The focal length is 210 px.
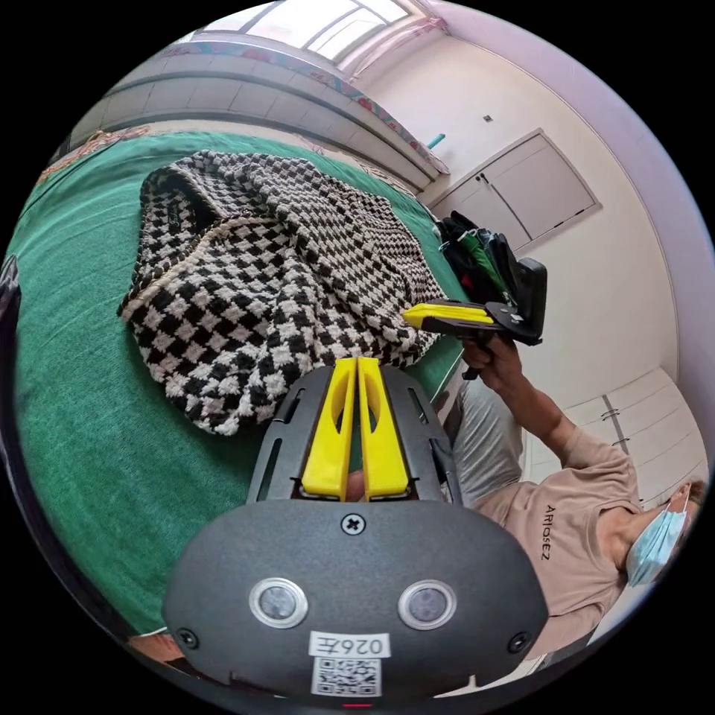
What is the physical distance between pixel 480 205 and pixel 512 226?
431 millimetres

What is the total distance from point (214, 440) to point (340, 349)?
0.533ft

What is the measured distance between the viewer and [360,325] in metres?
0.280

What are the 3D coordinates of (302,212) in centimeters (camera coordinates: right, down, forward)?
(-9.1, -23.2, 26.4)

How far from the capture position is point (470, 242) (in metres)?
0.704

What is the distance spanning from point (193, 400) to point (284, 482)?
13.4 cm

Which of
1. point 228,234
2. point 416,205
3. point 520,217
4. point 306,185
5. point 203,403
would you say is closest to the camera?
point 203,403

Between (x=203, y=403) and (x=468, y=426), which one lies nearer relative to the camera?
(x=203, y=403)

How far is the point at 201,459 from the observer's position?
0.458 ft

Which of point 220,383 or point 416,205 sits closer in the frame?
point 220,383

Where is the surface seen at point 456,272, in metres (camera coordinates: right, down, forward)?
(0.417, -0.400, 0.805)

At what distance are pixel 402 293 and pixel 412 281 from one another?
0.282 ft

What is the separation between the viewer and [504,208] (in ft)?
5.244

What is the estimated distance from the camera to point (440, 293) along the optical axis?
55.8cm

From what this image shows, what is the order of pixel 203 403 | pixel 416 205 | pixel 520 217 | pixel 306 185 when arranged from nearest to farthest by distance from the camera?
pixel 203 403, pixel 306 185, pixel 416 205, pixel 520 217

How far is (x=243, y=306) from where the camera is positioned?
0.186m

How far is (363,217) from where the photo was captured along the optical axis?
44.4 cm

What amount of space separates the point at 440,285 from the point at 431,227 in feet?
1.753

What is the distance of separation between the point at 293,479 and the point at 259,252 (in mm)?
278

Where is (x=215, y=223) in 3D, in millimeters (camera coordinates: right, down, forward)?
(-188, -181, 195)

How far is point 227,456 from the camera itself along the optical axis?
0.155m

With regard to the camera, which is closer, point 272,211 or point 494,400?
point 272,211

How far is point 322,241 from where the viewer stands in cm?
28.0
